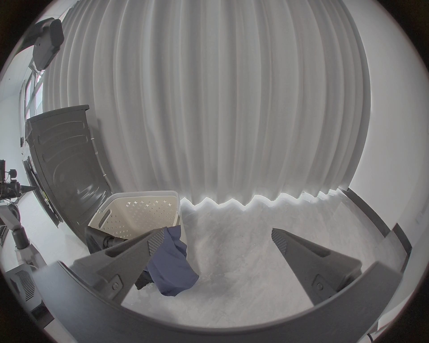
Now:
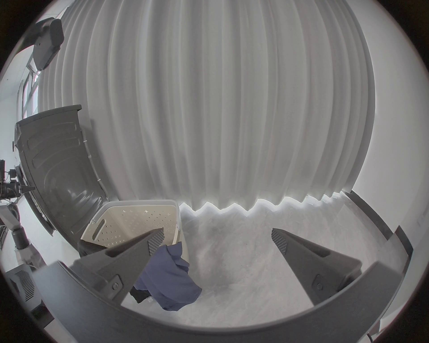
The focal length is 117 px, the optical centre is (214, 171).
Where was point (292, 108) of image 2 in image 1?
[285, 108]
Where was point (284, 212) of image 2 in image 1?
[279, 207]
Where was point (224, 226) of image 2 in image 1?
[222, 220]
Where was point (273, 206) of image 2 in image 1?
[269, 202]
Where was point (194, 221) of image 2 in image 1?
[194, 214]
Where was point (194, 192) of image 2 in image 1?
[193, 187]
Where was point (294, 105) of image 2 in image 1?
[287, 106]
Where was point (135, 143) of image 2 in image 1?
[139, 141]
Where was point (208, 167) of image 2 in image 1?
[207, 163]
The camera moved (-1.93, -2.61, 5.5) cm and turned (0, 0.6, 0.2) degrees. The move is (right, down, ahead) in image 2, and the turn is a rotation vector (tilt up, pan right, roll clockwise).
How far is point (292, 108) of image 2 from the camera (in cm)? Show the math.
Same point in image 1: (285, 108)
Lens distortion: too large to triangulate
Depth ≈ 53.8 cm
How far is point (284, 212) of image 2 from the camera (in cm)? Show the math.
Same point in image 1: (279, 207)
Lens distortion: too large to triangulate
Depth ≈ 80.0 cm
